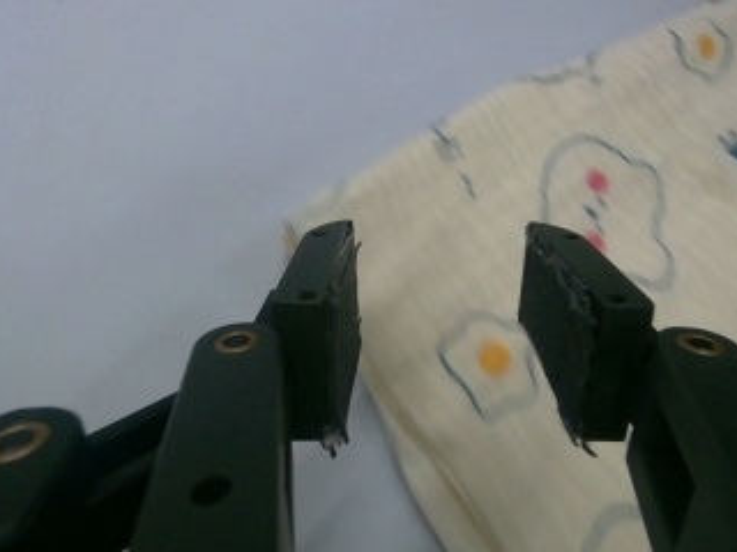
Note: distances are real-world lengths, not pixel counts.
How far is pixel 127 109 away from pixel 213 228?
0.064 m

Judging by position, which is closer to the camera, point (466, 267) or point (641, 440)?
point (641, 440)

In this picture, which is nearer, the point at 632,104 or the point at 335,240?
the point at 335,240

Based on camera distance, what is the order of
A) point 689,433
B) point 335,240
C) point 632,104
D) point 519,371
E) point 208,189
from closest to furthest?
point 689,433 < point 335,240 < point 519,371 < point 208,189 < point 632,104

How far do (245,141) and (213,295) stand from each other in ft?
0.205

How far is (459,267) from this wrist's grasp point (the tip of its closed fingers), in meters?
0.061

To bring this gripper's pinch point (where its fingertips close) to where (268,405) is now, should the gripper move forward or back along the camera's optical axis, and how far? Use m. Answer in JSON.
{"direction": "back", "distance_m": 0.044}

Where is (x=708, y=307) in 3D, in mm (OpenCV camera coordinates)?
(117, 11, 162)

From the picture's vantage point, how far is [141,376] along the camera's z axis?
0.478ft

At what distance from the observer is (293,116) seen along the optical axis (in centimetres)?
19.4

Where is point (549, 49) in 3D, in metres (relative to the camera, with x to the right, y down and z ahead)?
(0.081, -0.102, 0.218)

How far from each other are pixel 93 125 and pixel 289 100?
70 millimetres

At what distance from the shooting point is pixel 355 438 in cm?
14.0

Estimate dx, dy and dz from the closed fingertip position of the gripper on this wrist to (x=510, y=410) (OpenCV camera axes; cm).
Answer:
(2.8, 4.4, 3.7)

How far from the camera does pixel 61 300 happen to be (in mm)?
156

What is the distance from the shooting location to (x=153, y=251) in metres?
0.165

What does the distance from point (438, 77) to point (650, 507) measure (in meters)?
0.182

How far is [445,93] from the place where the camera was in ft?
0.665

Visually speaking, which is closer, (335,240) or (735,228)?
(335,240)

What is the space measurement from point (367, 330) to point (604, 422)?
0.085 m

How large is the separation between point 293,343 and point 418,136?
0.433ft

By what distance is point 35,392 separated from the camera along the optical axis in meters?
0.143

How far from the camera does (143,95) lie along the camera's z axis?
195 millimetres

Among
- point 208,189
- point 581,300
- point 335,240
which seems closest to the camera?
point 581,300

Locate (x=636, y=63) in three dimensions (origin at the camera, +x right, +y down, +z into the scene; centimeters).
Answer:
(12.2, -9.7, 21.7)

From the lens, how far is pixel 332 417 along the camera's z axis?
8.3 centimetres

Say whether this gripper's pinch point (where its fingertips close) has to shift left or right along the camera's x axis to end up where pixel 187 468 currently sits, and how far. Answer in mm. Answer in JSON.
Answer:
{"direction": "left", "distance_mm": 32}
